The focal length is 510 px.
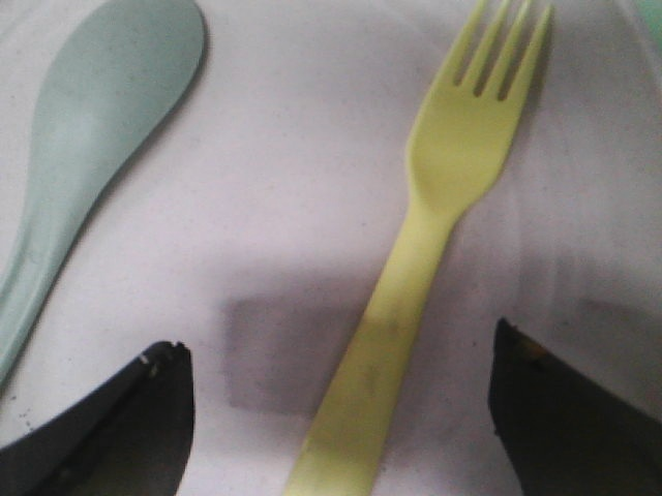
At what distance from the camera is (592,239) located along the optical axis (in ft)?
0.419

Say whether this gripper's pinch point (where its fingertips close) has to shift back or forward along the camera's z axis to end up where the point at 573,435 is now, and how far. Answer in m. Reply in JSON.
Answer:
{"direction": "back", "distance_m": 0.036}

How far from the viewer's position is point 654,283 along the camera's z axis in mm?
117

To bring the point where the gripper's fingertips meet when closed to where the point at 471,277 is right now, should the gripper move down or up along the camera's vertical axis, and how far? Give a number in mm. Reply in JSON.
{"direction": "up", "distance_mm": 20}

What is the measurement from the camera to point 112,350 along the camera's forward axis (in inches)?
5.91

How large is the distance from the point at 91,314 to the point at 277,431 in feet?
0.211

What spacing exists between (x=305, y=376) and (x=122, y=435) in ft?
0.225

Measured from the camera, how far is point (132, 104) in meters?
0.136

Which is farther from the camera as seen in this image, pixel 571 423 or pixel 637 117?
pixel 637 117

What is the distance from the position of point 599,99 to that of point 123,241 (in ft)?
0.432

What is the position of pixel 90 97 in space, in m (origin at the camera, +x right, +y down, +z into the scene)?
(-0.062, -0.036, 0.134)

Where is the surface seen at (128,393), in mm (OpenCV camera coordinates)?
(-34, 27, 89)

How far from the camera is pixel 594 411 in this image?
0.260 feet

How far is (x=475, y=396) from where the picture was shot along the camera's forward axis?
0.456 feet

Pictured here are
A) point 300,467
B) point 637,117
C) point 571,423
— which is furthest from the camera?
point 300,467

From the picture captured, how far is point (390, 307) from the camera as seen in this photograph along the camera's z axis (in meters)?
0.136

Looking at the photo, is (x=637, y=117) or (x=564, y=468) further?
(x=637, y=117)

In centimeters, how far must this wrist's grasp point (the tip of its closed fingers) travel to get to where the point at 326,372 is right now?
3.0

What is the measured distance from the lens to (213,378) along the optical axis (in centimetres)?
14.9

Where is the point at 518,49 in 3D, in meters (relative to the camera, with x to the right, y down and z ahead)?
(0.049, -0.048, 0.132)

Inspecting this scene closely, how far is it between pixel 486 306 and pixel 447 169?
0.039 metres

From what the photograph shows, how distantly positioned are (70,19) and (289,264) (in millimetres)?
91

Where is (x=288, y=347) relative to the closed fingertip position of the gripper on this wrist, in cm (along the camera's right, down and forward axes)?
(-1.4, 0.0, 3.0)

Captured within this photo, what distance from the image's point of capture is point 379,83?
0.470ft

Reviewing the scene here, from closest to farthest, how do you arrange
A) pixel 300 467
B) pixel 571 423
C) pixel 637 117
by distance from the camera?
pixel 571 423, pixel 637 117, pixel 300 467

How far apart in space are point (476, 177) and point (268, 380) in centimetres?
8.1
